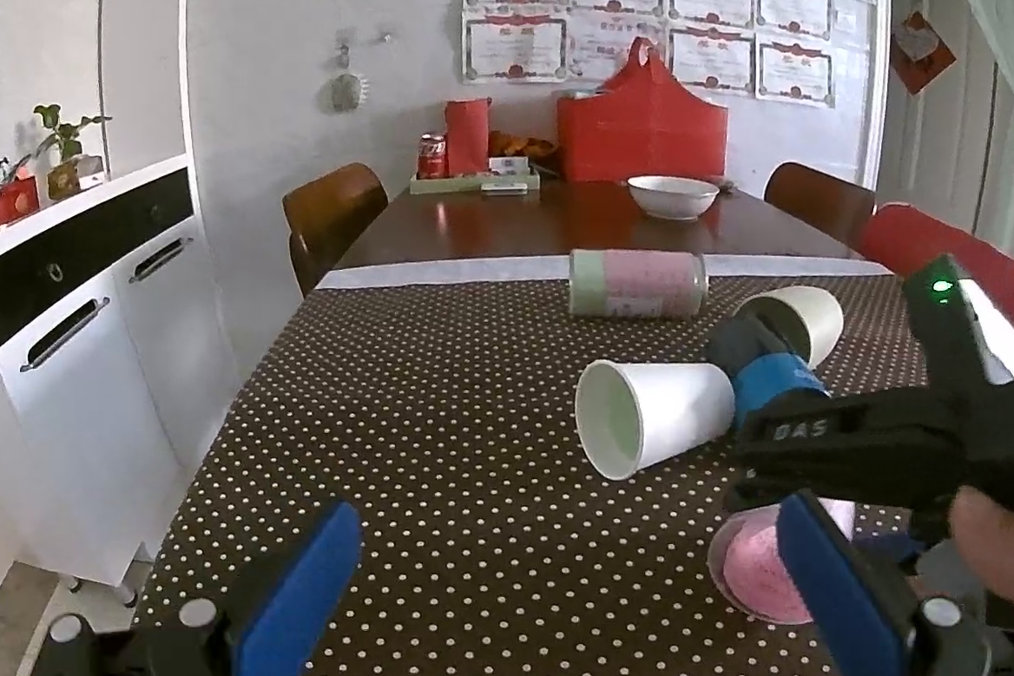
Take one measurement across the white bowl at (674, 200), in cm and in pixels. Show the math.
Real size ≈ 14.9 cm
Edges: (631, 193), (712, 203)
Size in pixels = √((712 − 631)² + (203 − 193)²) = 82 px
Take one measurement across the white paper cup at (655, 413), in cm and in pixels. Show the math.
Real size ≈ 6.0 cm
Edges: (655, 364), (655, 462)
Size in pixels = 462 − 364 = 98 px
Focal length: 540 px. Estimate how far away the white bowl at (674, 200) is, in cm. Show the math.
Distance from the camera = focal length × real size / size in pixels = 540 × 14.9 / 82 = 98.1 cm
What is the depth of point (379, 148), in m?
1.330
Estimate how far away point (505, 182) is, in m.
1.146
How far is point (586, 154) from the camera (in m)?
1.218
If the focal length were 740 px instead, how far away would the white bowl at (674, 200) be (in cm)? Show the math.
Distance from the camera = focal length × real size / size in pixels = 740 × 14.9 / 82 = 134.5 cm
